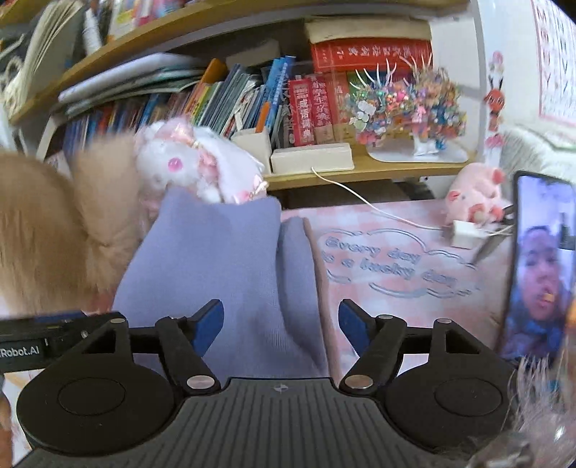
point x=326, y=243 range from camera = 31.9 centimeters
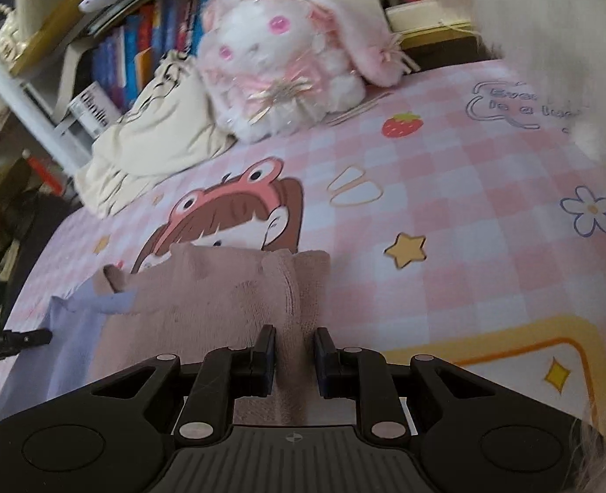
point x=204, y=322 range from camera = 18.3 centimeters
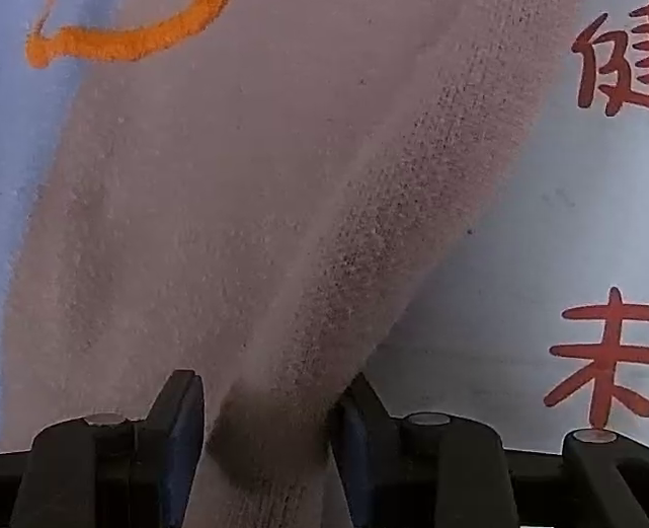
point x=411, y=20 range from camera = 17.2 centimeters
